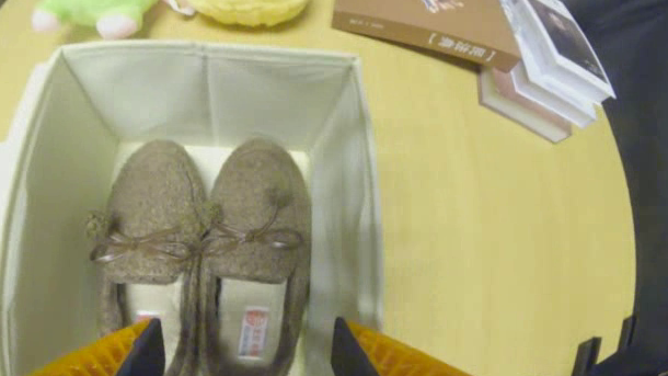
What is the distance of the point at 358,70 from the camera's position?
205 mm

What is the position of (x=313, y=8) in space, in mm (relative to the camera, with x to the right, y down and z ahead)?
(-16, -288, 445)

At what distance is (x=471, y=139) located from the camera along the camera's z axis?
1.466ft

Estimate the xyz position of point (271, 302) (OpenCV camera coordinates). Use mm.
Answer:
(-42, 93, 240)

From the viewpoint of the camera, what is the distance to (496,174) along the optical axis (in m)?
0.442

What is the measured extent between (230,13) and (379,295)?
0.365 metres

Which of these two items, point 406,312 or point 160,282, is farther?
point 406,312

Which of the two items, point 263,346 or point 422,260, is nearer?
point 263,346

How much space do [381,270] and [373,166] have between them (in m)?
0.061

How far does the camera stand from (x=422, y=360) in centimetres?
11.2

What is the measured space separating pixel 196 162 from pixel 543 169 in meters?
0.476

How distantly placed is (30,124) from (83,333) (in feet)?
0.635

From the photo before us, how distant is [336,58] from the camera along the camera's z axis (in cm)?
20.5

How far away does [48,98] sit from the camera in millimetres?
160

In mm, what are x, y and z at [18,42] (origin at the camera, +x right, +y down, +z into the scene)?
(-398, -230, 294)

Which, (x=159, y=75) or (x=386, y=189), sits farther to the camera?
(x=386, y=189)

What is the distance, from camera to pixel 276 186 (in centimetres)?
26.0

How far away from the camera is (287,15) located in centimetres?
38.0

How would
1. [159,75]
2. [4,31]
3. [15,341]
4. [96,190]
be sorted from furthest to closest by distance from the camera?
1. [4,31]
2. [96,190]
3. [159,75]
4. [15,341]

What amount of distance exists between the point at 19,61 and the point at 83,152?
0.254m

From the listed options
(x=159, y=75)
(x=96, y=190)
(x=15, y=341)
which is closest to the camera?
(x=15, y=341)

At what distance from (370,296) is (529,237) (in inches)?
13.96

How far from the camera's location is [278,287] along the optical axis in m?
0.243
